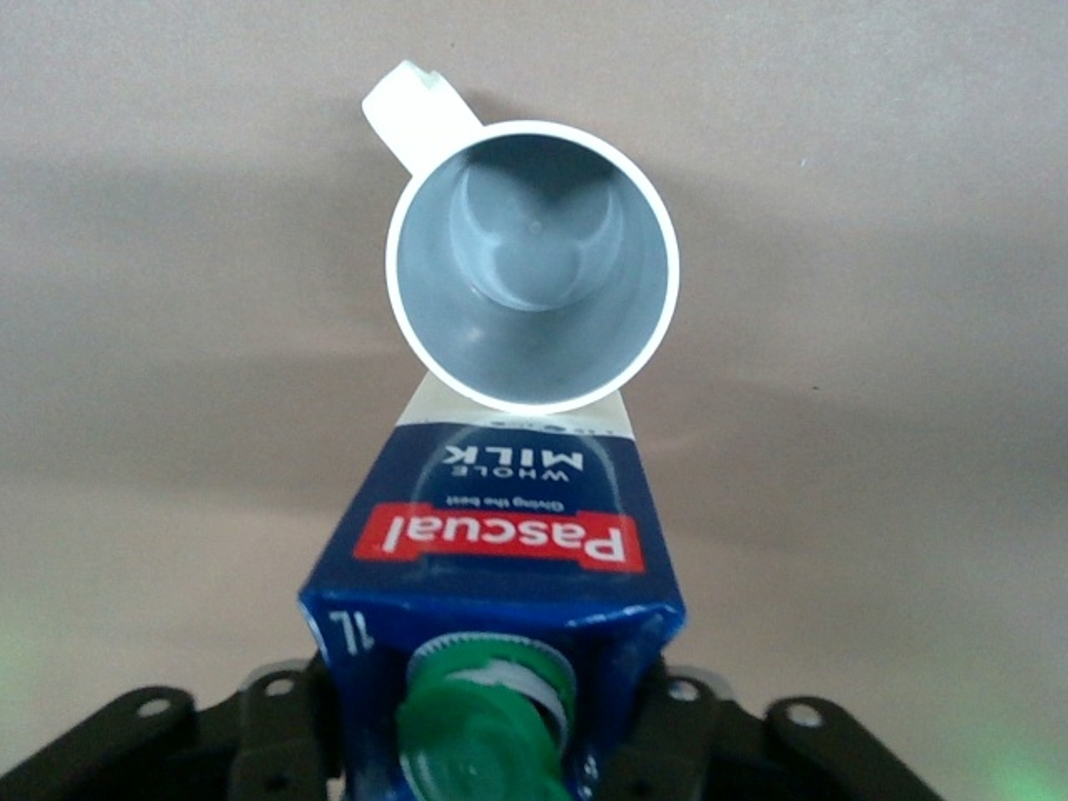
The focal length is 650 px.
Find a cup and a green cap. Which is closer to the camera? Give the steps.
Cup: at (531, 249), depth: about 27.3 cm
Green cap: at (488, 710), depth: about 10.1 cm
Comparison: 10.1 < 27.3
Closer: green cap
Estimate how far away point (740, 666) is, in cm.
36.5
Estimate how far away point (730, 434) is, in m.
0.31
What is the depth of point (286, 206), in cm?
26.5
